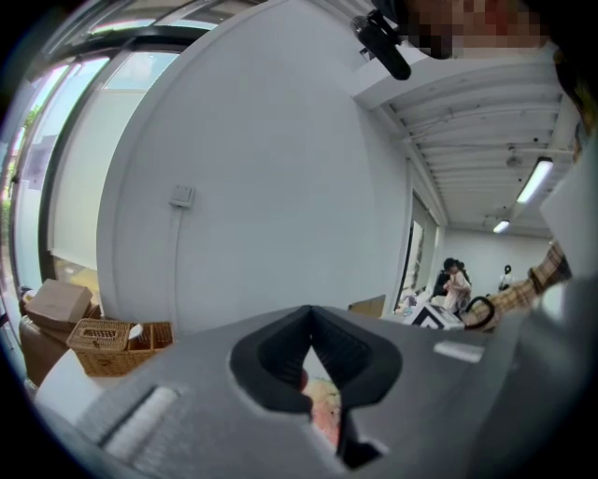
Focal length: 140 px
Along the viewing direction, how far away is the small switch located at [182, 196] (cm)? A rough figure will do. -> 42 centimetres
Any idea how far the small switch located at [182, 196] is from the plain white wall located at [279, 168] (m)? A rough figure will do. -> 0.43 metres
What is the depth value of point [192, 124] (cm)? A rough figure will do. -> 40 centimetres
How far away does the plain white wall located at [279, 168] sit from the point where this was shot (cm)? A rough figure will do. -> 63 centimetres
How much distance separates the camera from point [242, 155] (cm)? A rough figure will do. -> 53 centimetres
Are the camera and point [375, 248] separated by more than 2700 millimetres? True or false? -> False
